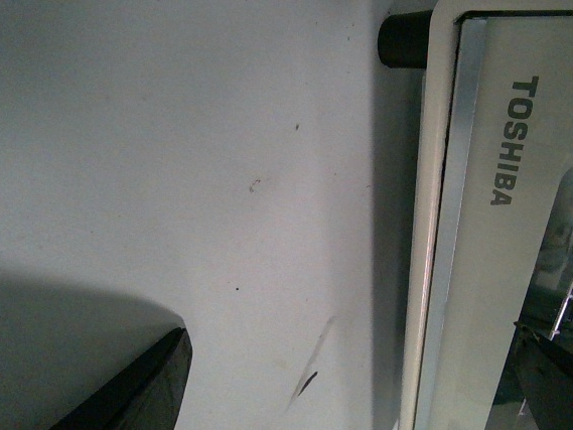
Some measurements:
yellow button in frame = No.
lateral correction for the oven at 510,252 = Right.
